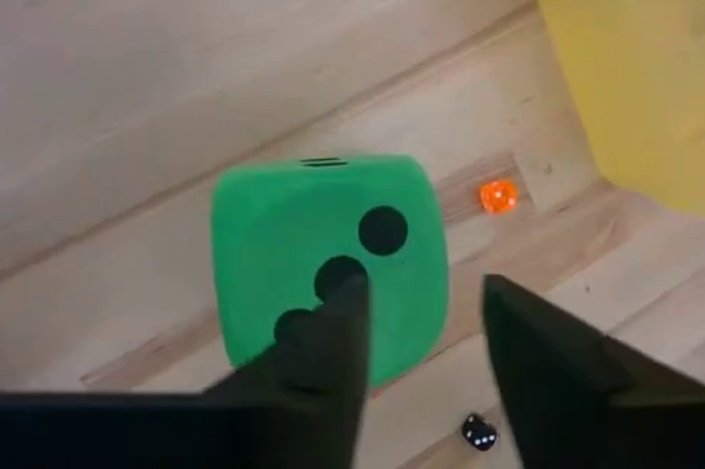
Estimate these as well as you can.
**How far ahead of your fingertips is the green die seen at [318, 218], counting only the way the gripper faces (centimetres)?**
Roughly 4.5 centimetres

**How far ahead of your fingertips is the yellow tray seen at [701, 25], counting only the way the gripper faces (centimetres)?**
Roughly 19.5 centimetres

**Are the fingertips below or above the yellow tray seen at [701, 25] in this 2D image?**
Below

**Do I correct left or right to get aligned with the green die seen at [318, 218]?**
Left

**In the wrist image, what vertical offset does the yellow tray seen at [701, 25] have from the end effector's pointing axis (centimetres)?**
Up: 6.2 centimetres

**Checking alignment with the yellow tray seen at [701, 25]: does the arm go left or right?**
Right

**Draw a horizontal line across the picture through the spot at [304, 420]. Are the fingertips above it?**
Yes

